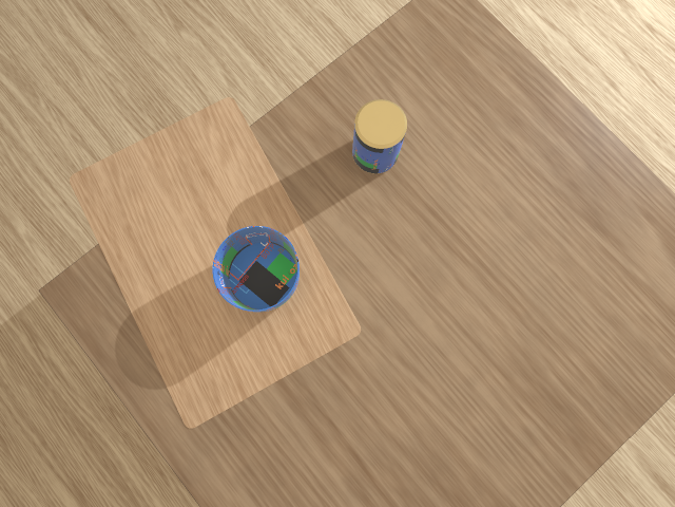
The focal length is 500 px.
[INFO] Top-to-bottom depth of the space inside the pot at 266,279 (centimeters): 7.4
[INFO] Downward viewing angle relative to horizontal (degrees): 79
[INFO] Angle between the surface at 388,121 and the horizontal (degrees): 0
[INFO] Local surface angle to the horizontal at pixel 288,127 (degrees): 0
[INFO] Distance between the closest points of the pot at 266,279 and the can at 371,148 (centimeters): 16.9
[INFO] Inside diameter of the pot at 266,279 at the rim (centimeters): 11.6
